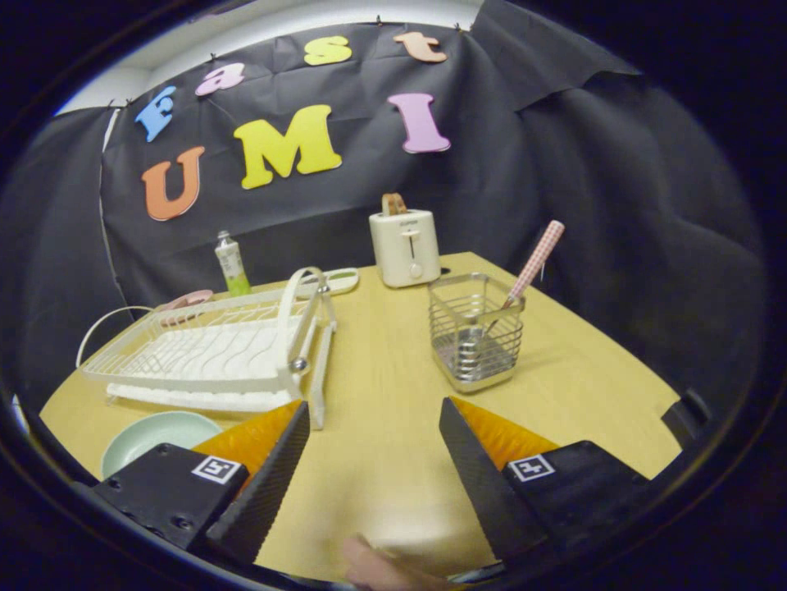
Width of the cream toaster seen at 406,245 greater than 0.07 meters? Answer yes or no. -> Yes.
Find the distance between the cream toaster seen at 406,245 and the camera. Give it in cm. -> About 50.7 centimeters.
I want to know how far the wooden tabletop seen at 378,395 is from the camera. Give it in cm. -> About 26.7 centimeters.
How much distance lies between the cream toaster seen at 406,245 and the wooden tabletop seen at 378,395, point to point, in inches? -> About 13.6 inches.
